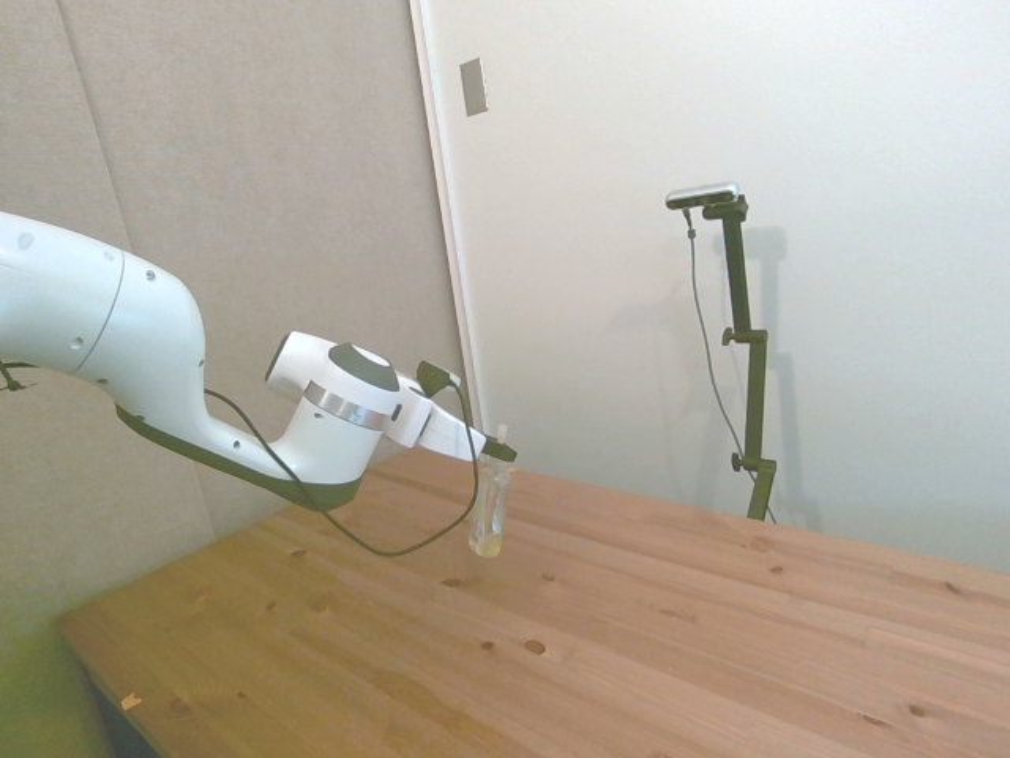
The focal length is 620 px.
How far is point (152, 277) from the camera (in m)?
0.486
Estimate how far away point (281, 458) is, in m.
0.625
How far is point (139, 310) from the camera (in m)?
0.470
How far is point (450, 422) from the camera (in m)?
0.740
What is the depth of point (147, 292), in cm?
47.7
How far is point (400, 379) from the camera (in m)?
0.777
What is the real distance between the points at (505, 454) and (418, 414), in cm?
18.6
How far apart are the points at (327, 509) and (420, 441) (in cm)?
13.5
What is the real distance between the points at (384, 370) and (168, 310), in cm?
23.0
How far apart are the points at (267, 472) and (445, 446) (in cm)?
21.0
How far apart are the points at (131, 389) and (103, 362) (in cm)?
3.4
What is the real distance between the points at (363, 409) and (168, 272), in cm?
22.6
